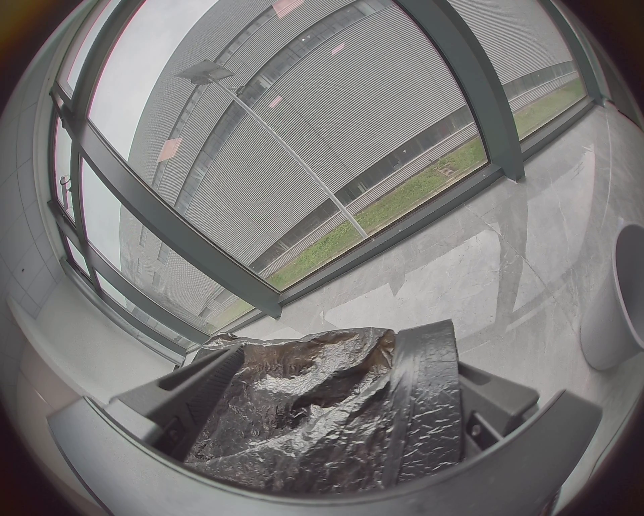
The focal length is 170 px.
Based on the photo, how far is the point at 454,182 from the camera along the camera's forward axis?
1.935ft

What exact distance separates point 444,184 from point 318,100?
586mm

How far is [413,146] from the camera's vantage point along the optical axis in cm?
53.2

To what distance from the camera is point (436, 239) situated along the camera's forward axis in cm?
60.4

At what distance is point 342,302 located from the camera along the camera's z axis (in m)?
0.739

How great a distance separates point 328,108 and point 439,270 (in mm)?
667

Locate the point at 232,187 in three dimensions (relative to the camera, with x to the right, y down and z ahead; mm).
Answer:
(-365, -291, 640)

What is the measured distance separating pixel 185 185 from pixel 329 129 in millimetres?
651

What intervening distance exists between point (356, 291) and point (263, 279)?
0.512 metres

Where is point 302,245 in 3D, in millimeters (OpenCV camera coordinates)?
(-89, -60, 806)

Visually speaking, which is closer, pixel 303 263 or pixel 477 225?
pixel 477 225

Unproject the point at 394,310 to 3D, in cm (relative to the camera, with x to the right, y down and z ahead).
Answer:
(25.1, 17.8, 55.9)

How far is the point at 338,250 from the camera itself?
2.686 ft

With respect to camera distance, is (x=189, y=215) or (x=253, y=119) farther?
(x=189, y=215)

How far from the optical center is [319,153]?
0.568 metres

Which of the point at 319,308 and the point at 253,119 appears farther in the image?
the point at 319,308

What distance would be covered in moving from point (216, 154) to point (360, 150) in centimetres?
55.2

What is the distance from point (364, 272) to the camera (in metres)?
0.762

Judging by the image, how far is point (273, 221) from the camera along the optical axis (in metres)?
0.735

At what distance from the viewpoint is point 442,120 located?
0.456 m

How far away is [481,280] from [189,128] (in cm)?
114.9
